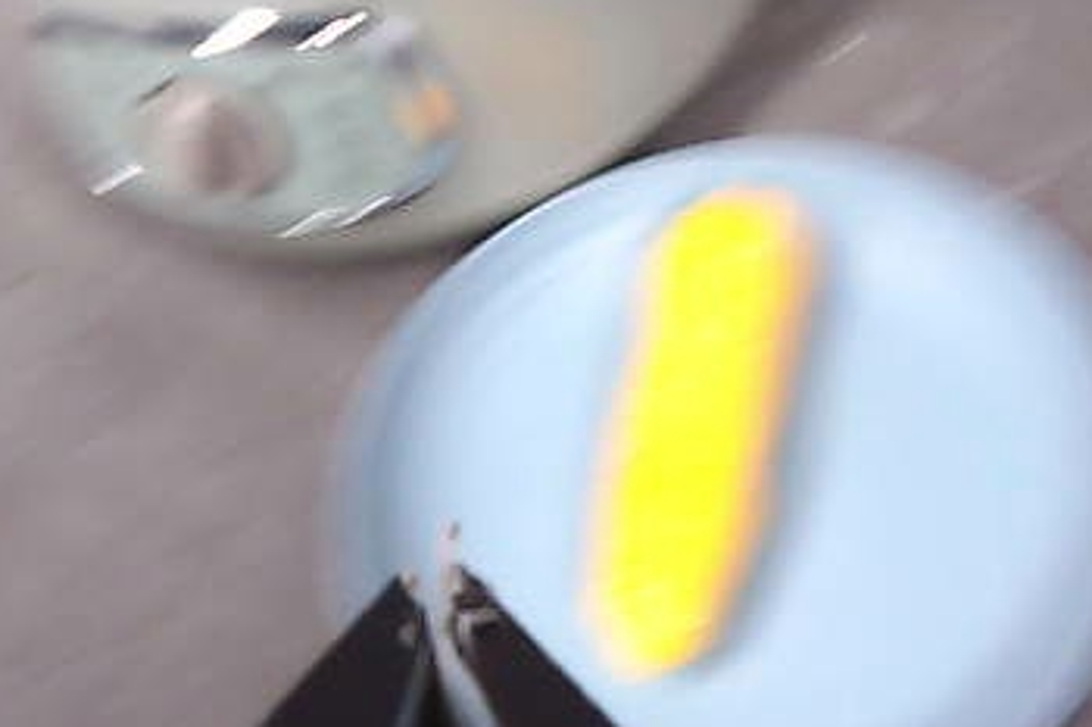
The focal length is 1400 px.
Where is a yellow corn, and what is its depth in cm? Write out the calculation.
Location: (728, 279)
Opposite edges: (649, 674), (740, 189)
Size in pixels = √((740 − 649)² + (674 − 189)²) = 493 px
Physical size ≈ 13.4 cm
Distance from the camera = focal length × physical size ÷ size in pixels = 1400 × 13.4 ÷ 493 = 38.1 cm
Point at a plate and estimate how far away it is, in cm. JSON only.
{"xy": [950, 588], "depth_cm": 34.6}
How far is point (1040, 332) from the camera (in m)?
0.37
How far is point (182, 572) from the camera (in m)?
0.41
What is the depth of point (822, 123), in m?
0.44
